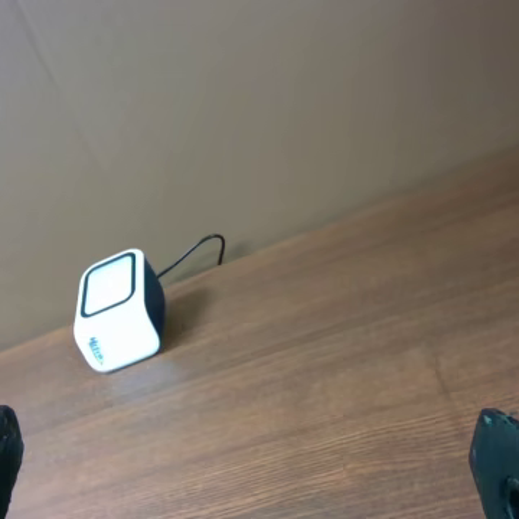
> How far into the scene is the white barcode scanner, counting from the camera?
I'd estimate 0.521 meters.
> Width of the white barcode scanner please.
Close to 0.109 meters.
